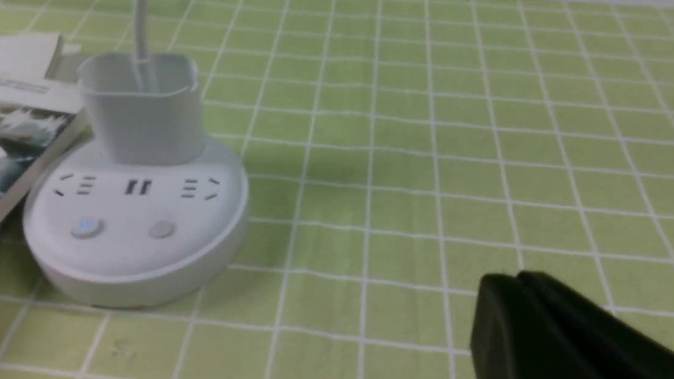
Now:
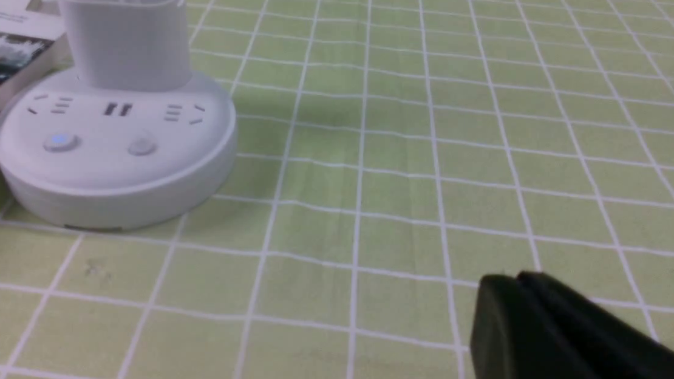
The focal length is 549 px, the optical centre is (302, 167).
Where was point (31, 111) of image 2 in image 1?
[58, 193]
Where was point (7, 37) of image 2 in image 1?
[31, 112]
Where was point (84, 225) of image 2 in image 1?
[111, 305]
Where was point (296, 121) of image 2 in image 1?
[306, 179]
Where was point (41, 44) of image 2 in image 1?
[63, 119]
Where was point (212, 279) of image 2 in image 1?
[229, 356]
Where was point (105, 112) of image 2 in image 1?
[127, 191]
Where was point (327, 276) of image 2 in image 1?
[335, 349]
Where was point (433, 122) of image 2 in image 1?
[438, 174]
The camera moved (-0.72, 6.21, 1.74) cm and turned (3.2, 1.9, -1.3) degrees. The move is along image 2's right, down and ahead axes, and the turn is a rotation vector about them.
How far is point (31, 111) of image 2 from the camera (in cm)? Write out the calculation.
Match in image 1: (58, 193)
Lens distortion: small
Without the rotation = (58, 193) rotated by (-3.2, -1.9, 1.3) degrees = (34, 219)
Disparity in y = 219 - 111 = 108 px
Pixels from centre = 219 - 167 = 52 px
Depth = (focal length * move down - pixels from centre * move ahead) / disparity = (549 * 6.21 - 52 * 1.74) / 108 = (3409.29 - 90.48) / 108 = 3318.81 / 108 = 30.7 cm
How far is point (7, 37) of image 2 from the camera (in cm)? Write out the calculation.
Match in image 1: (31, 112)
Lens distortion: small
Without the rotation = (31, 112) rotated by (-3.2, -1.9, 1.3) degrees = (10, 136)
Disparity in y = 136 - 37 = 99 px
Pixels from centre = 136 - 167 = -31 px
Depth = (focal length * move down - pixels from centre * move ahead) / disparity = (549 * 6.21 - (-31) * 1.74) / 99 = (3409.29 - (-53.94)) / 99 = 3463.23 / 99 = 35.0 cm
